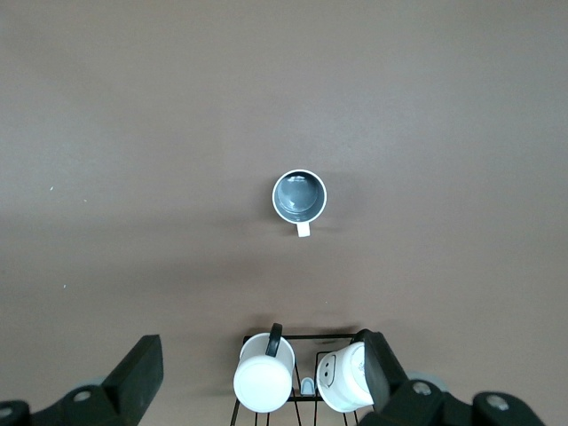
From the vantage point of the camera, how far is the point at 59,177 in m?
0.613

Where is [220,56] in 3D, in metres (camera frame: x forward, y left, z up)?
(0.577, 0.111, 0.267)

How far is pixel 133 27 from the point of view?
1.878ft

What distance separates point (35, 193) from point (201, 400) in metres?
0.503

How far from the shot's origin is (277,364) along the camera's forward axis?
1.668 feet

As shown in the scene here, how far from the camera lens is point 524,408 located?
0.307 feet

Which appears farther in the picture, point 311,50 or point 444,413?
point 311,50

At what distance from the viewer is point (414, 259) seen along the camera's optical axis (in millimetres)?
624

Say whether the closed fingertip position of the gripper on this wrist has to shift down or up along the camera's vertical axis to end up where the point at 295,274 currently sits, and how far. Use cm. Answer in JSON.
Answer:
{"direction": "down", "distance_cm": 5.1}

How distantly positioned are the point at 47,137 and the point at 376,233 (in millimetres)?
611

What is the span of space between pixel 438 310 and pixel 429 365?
0.112 metres

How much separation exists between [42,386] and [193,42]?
0.718 m

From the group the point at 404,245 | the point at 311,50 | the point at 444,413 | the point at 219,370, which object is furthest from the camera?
the point at 219,370

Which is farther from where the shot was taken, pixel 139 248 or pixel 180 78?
pixel 139 248

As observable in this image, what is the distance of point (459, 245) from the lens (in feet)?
2.028

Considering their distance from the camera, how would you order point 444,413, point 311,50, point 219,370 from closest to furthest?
1. point 444,413
2. point 311,50
3. point 219,370

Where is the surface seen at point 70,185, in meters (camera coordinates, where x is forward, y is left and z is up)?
(0.615, 0.389, 0.051)

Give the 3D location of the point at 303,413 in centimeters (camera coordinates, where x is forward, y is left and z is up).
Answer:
(66.2, -3.4, -38.6)

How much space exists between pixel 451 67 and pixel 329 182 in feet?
0.915

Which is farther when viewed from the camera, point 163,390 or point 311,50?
point 163,390

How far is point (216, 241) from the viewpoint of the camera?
0.626 m

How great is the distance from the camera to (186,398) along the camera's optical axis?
0.674 metres

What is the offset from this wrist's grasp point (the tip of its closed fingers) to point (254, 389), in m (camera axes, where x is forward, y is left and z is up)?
(0.340, 0.036, -0.198)

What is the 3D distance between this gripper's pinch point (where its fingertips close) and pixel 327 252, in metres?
0.469

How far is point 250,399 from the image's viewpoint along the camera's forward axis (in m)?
0.504

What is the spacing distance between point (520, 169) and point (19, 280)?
0.938 metres

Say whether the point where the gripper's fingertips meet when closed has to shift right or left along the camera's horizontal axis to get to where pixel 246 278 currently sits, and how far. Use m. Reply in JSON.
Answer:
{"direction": "left", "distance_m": 0.063}
